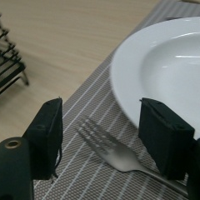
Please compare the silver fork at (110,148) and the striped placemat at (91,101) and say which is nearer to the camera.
The silver fork
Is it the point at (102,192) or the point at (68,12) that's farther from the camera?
The point at (68,12)
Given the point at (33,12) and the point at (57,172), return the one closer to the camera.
The point at (57,172)
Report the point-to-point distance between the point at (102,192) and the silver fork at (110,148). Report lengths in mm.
Approximately 37 mm
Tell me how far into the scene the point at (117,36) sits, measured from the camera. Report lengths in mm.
Approximately 314 mm
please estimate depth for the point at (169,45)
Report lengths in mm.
Approximately 240 mm
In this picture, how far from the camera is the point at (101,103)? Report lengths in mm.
Approximately 215 mm
